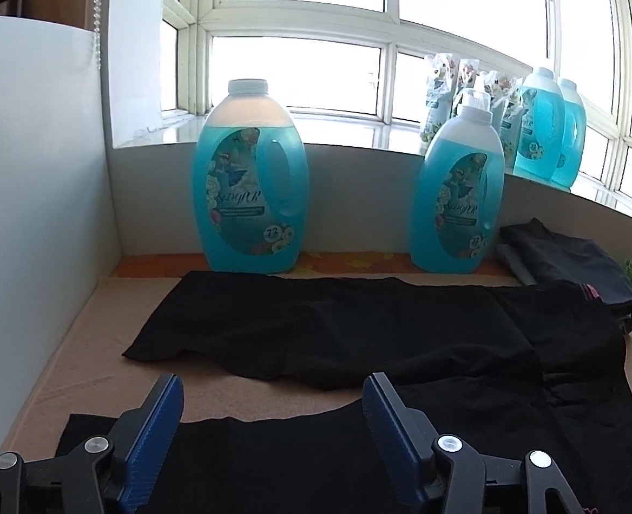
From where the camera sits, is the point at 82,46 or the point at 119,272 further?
the point at 119,272

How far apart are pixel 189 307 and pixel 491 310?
0.400m

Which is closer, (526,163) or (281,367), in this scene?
(281,367)

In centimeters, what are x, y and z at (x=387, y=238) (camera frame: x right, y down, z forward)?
(12.5, -3.4, 57.2)

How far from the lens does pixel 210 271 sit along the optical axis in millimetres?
468

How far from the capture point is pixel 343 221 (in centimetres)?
54.5

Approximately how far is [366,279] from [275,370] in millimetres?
214

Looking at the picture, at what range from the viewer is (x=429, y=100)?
663mm

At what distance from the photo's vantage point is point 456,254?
1.714 feet

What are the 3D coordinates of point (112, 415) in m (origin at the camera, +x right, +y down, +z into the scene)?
(-0.181, 0.141, 0.236)

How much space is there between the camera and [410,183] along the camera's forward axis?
1.726 ft

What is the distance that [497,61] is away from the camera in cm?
114.0

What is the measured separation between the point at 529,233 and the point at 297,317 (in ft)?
1.686

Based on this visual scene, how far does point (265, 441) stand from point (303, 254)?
0.357m

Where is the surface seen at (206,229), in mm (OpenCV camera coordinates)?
(-149, -39, 443)

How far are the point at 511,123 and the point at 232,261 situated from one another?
0.719 metres

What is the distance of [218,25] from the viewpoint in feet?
3.069

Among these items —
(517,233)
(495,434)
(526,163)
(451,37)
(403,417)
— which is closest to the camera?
(403,417)

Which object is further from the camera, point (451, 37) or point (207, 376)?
point (451, 37)

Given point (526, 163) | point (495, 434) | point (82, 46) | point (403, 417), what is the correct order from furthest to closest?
point (526, 163)
point (82, 46)
point (495, 434)
point (403, 417)

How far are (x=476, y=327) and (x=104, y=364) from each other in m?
0.441

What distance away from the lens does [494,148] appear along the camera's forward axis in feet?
1.500

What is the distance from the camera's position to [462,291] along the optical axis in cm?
46.6
